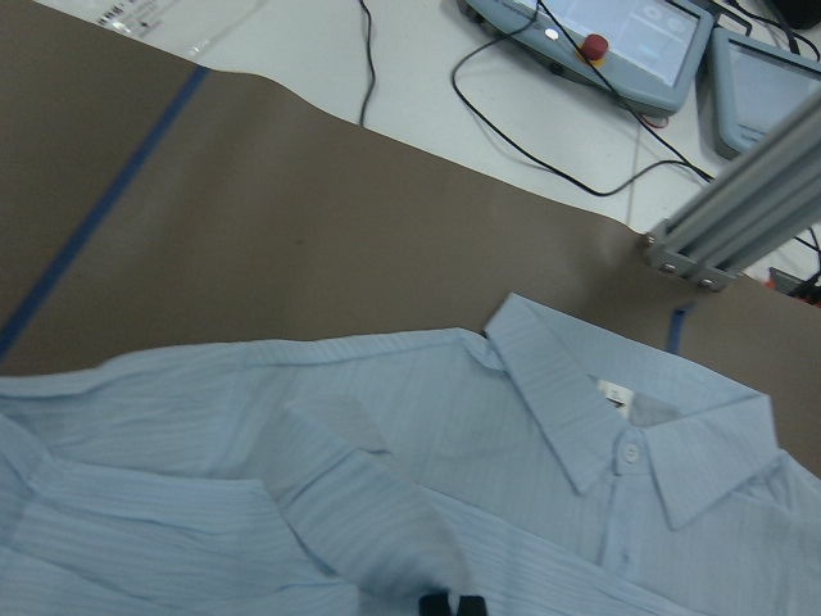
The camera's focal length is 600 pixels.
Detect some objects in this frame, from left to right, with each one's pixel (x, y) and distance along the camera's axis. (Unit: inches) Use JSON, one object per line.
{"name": "light blue striped shirt", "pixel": [339, 530], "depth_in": 9.9}
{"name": "light blue striped shirt", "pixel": [552, 461], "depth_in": 14.7}
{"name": "gray tablet device", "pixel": [652, 51], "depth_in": 27.8}
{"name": "gray tablet device", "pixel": [757, 85], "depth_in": 29.1}

